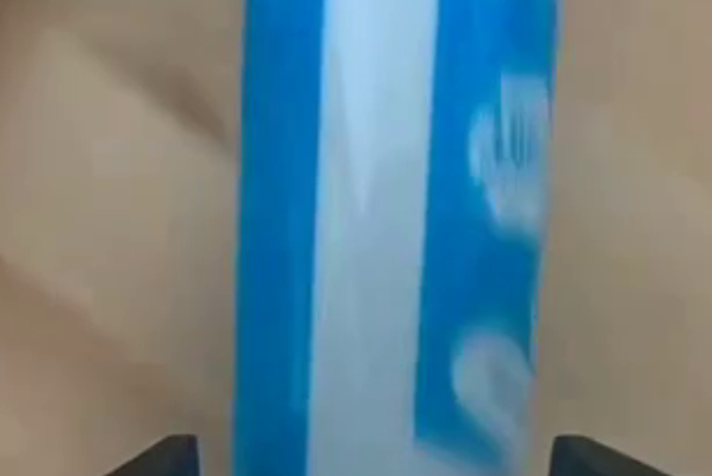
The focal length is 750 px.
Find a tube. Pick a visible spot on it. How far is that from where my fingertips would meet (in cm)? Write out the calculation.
Where the fingertips would meet: pixel (382, 464), depth ≈ 10.9 cm
Tube: pixel (383, 335), depth ≈ 9.5 cm
Forward = object depth - fingertip depth = 9.5 - 10.9 = -1.4 cm
Right of the fingertips ≈ -0.1 cm
Down from the fingertips ≈ -1.9 cm
Distance = √(forward² + right² + down²) = √((-1.4)² + (-0.1)² + (-1.9)²) = 2.4 cm
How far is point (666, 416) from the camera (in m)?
0.14
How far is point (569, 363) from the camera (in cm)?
14.3
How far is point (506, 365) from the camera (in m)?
0.10
